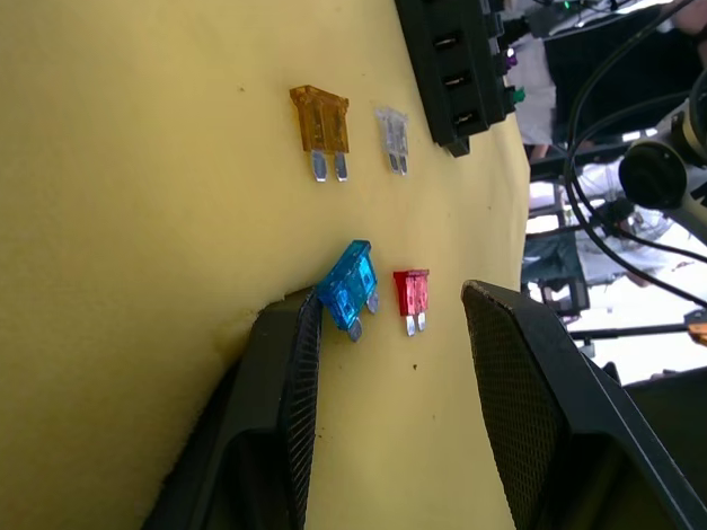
In the real scene, point (309,47) and the blue fuse @ (347,288) are separated by 6 cm, point to point.
The range from the camera to point (264,263) is 9 cm.
The camera's distance to point (309,47) is greater than its distance to point (564,361) by 5 cm.
